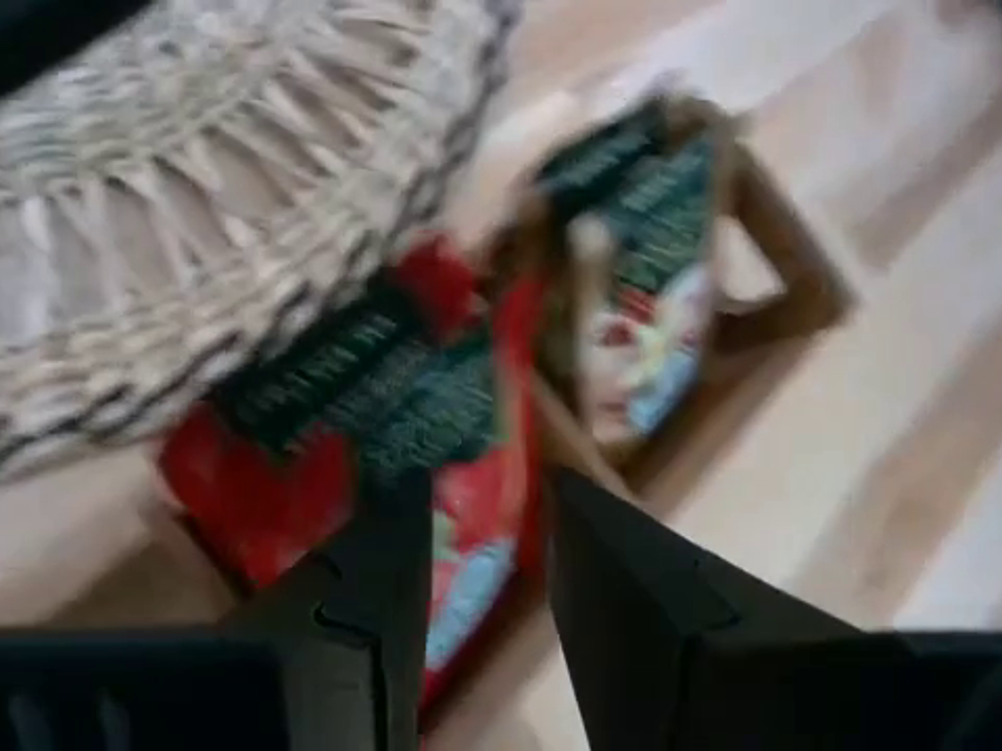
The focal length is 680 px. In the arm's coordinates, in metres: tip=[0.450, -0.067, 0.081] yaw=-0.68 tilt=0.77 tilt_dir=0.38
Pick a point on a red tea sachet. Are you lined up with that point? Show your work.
Red tea sachet: at (385, 428)
Spot straight below the gripper: (442, 511)
Gap right in the image: about -0.014 m
Gap up in the image: about 0.013 m
Image right, in the arm's axes = (cos(yaw), sin(yaw)) = (cos(-0.68), sin(-0.68)) = (0.778, -0.629)
Image up, in the arm's axes = (-sin(yaw), cos(yaw)) = (0.629, 0.778)
Move = gap right * image right + gap up * image up = -0.014 * (0.778, -0.629) + 0.013 * (0.629, 0.778) = (-0.003, 0.019) m
Target = tip + move = (0.450, -0.067) + (-0.003, 0.019) = (0.447, -0.048) m
Distance to move = sqrt((-0.003)^2 + 0.019^2) = 0.019 m
Lined up (within 0.02 m)? 0.019 < 0.02, so yes
